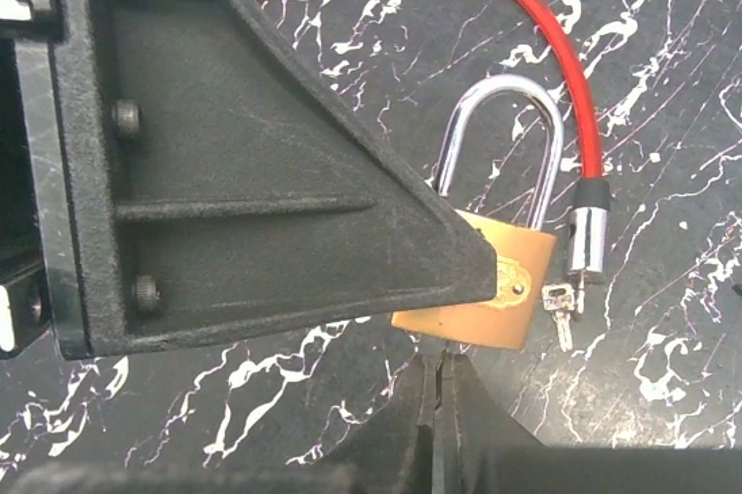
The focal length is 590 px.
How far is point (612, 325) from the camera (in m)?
0.351
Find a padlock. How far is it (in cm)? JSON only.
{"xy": [485, 322], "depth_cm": 14.5}
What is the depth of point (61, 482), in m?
0.033
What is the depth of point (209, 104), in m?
0.103
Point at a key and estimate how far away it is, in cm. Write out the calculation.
Pixel: (561, 306)
Opposite edges: (557, 284), (567, 351)
Size in pixels = √((567 − 557)² + (351 − 284)²) = 68 px
Real size ≈ 4.1 cm
Distance from the camera = focal length × real size / size in pixels = 590 × 4.1 / 68 = 35.6 cm
